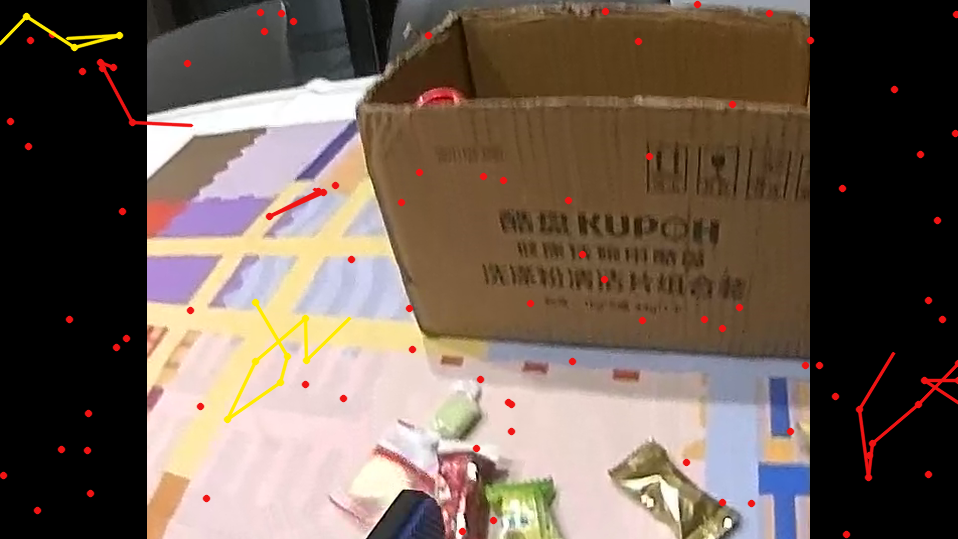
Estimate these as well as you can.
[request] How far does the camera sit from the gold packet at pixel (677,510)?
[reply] 24.1 centimetres
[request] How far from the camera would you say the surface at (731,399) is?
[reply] 29.3 centimetres
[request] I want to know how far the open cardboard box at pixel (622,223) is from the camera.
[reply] 27.5 centimetres
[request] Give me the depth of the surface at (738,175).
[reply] 23.9 centimetres
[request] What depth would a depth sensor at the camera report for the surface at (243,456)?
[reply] 33.1 centimetres
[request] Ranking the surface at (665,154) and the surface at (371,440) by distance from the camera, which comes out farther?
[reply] the surface at (371,440)
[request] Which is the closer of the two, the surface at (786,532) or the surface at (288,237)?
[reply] the surface at (786,532)
